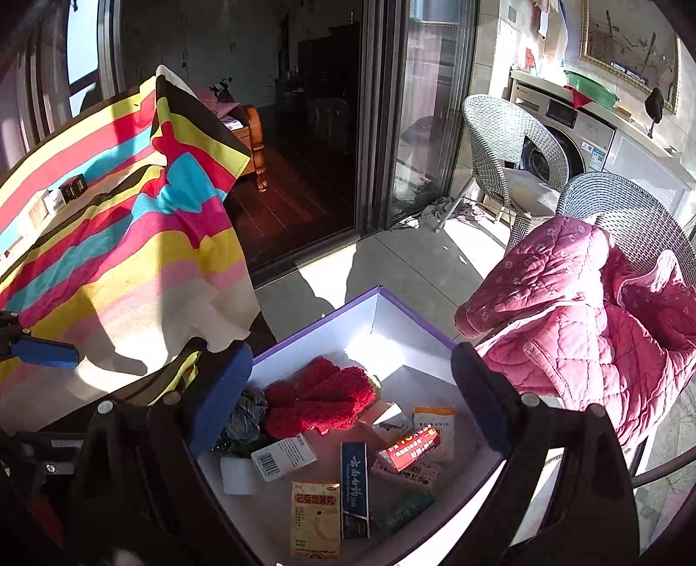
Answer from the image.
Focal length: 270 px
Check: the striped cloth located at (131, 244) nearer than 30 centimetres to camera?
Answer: Yes
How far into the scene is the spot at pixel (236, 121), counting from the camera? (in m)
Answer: Approx. 1.246 metres
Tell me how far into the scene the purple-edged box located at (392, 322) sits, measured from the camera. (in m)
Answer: Approx. 0.326 metres
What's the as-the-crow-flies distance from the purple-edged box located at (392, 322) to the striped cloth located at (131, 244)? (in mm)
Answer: Approx. 301 millimetres
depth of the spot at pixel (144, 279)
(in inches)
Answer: Approx. 6.4 inches
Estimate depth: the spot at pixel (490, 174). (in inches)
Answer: Approx. 30.2 inches
